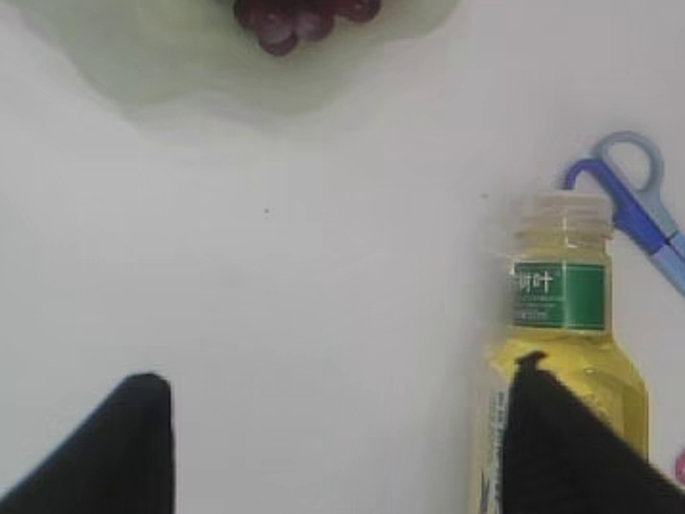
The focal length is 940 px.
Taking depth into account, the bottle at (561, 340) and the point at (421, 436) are 8.3 cm apart.
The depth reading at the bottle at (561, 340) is 39.6 cm.
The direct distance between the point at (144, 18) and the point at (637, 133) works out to 23.8 cm.
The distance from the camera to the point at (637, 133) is 45.4 cm.
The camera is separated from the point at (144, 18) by 41.8 cm.
